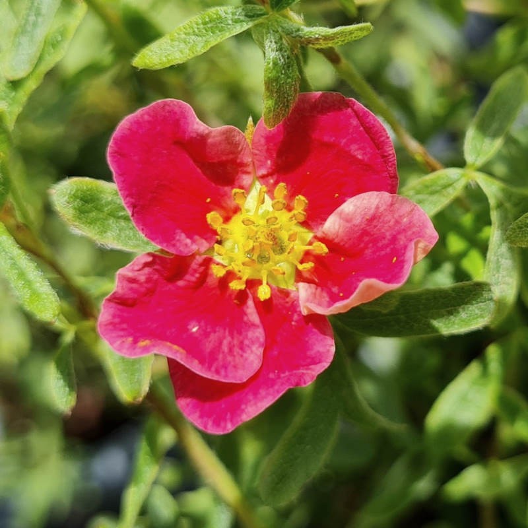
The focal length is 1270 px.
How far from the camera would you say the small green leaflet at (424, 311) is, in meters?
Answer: Somewhere near 0.119 meters.
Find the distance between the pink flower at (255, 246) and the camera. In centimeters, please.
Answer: The pink flower at (255, 246) sits about 12.6 centimeters away.
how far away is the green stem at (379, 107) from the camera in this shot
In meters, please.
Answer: It's about 0.127 meters away.
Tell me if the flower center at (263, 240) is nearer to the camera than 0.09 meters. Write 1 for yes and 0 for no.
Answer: 0
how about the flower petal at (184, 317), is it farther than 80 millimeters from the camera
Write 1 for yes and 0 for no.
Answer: 1
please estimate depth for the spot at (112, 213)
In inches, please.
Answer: 4.8 inches.
